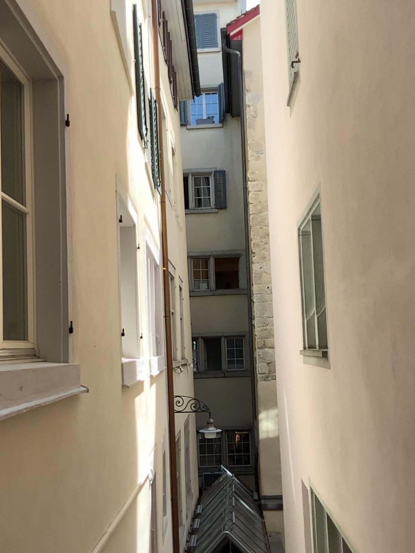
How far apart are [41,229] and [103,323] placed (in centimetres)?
82

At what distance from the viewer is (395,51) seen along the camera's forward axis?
8.79 ft

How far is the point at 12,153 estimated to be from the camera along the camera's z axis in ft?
9.59

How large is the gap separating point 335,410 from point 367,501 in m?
1.04

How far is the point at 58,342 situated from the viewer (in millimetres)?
3152

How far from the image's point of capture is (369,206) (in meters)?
3.20

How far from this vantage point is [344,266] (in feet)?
12.9

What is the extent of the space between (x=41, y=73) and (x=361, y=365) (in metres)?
2.40

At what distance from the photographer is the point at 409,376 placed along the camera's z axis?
8.68ft

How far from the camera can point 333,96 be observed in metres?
4.01

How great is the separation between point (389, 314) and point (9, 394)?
1.79 m

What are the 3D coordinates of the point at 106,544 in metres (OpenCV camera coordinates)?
(-0.62, 1.63, 3.62)

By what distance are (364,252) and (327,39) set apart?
1.67 m

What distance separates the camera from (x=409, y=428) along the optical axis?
265 cm

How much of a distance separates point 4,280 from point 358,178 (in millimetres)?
1981

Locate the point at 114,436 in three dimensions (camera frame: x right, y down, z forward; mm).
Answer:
(-610, 1053, 3932)

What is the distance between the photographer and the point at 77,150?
140 inches

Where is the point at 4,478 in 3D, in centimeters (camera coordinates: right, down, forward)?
(-74, 73, 216)
